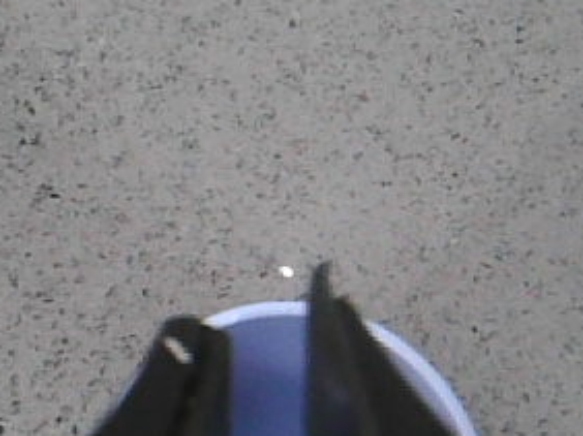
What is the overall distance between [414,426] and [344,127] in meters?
0.271

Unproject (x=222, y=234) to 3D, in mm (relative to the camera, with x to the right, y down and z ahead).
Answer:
(-23, 5, 335)

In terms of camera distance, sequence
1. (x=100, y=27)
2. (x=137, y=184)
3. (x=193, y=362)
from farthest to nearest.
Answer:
(x=100, y=27), (x=137, y=184), (x=193, y=362)

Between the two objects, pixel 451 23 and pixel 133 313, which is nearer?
pixel 133 313

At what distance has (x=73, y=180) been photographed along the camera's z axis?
13.28 inches

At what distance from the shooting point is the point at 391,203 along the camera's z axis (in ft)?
1.133

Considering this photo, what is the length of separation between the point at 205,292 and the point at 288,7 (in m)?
0.114

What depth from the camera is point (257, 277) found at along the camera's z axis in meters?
0.331

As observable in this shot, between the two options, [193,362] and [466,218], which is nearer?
[193,362]

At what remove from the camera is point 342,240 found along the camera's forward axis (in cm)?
33.8

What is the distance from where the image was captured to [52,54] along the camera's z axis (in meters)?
0.355

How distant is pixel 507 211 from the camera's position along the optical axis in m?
0.348

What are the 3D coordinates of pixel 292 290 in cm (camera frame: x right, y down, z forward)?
(0.0, 2.3, 33.0)

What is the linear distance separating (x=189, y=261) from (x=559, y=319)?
4.70 inches

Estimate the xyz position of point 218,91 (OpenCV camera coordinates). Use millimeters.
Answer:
(-26, -44, 355)

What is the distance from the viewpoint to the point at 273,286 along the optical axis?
0.330 meters

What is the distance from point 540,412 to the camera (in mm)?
323

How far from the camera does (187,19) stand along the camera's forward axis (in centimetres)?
36.6

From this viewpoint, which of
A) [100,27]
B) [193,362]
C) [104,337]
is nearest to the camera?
[193,362]

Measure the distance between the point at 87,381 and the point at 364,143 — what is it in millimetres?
122

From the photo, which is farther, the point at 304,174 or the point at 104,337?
the point at 304,174

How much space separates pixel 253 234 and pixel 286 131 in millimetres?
40
